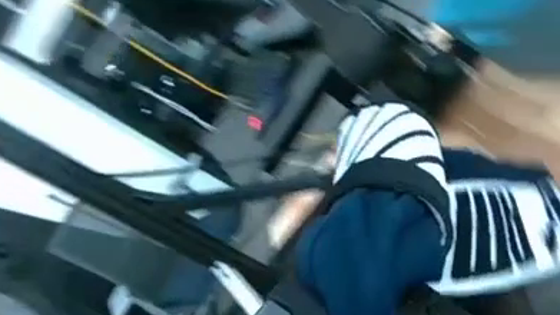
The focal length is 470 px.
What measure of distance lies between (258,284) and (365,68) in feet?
1.201

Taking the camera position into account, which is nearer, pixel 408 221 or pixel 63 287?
pixel 408 221

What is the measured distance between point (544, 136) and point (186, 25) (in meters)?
0.357

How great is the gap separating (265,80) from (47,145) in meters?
0.673

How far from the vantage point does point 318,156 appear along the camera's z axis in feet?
2.883

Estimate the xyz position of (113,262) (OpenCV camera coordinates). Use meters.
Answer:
(-0.909, 0.580, 2.556)

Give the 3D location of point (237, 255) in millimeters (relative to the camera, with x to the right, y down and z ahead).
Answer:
(-65, 152, 712)

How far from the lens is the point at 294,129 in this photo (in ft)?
3.249

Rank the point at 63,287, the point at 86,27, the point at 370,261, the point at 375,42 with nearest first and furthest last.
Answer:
the point at 370,261 < the point at 375,42 < the point at 63,287 < the point at 86,27

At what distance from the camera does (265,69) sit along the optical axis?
1.256 meters

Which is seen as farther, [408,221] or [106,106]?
[106,106]

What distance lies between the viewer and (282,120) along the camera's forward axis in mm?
1003

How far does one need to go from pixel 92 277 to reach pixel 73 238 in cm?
25.0

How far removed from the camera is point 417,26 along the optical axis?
2.107 ft

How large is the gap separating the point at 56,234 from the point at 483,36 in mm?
2645

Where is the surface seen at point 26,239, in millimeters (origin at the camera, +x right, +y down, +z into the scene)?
(-1448, 474, 2681)

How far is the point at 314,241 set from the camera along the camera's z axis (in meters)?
0.084

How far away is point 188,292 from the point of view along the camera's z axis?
2.422 meters

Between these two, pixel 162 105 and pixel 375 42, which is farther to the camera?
pixel 162 105

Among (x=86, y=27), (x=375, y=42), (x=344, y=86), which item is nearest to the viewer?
(x=375, y=42)

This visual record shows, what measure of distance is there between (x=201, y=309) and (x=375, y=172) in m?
2.429

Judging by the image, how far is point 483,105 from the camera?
55.4cm

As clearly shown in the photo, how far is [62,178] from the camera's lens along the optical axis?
2.029 ft
